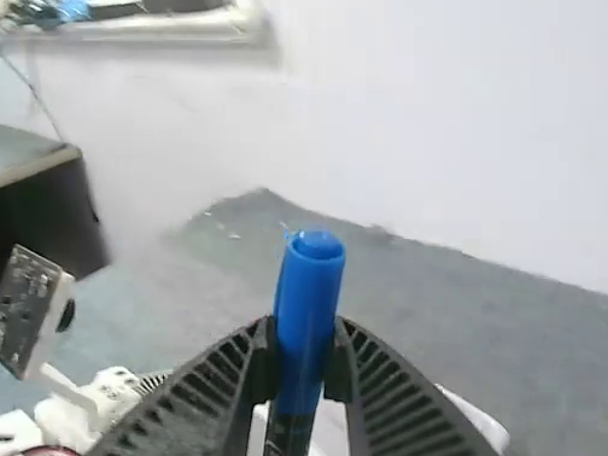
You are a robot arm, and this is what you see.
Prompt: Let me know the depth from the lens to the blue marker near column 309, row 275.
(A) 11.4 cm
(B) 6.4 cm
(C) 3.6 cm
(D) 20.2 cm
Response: A

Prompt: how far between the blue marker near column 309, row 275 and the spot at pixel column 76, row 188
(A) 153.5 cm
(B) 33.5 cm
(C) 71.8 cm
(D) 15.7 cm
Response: A

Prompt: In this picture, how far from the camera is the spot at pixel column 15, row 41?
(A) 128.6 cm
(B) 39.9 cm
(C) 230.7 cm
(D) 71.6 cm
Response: A

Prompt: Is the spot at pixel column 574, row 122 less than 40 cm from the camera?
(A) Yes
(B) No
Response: B

